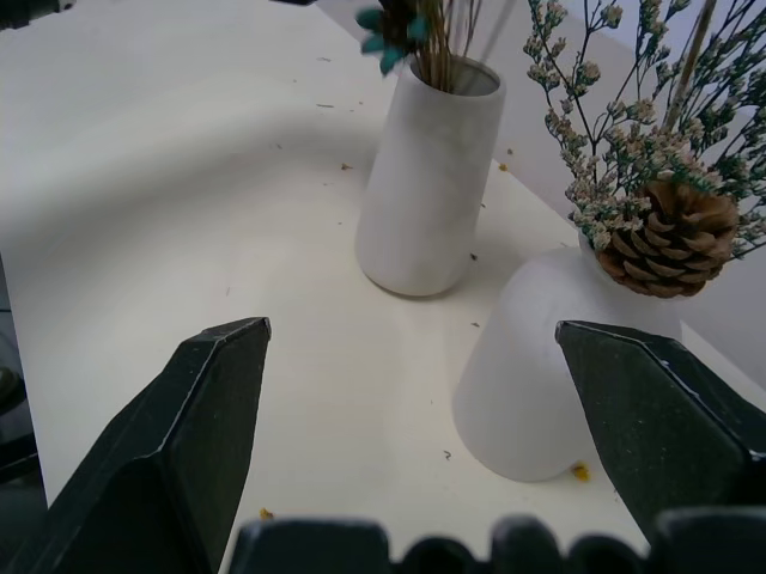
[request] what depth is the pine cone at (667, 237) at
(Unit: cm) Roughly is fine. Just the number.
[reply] 14
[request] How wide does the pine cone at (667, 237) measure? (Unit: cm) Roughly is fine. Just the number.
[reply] 4
